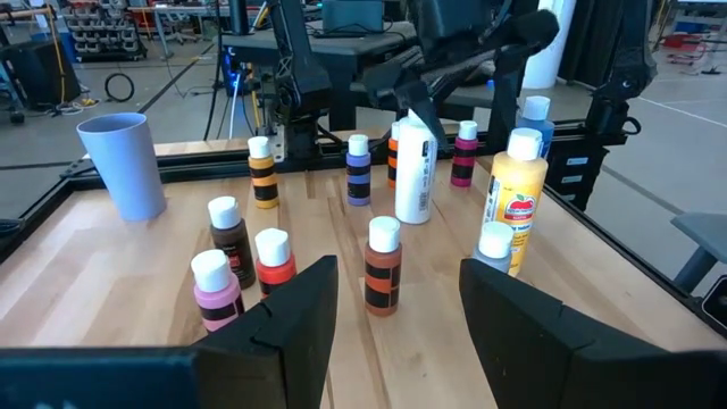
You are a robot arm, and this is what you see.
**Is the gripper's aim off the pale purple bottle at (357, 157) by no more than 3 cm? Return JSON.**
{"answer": false}

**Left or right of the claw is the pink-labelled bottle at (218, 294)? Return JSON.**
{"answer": "left"}

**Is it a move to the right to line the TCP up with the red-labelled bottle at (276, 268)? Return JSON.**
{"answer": false}

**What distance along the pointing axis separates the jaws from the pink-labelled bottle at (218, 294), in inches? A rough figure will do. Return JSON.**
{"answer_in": 6}

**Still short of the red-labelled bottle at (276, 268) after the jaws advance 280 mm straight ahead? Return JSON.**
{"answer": false}

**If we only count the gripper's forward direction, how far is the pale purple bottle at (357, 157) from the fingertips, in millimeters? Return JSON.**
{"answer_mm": 397}

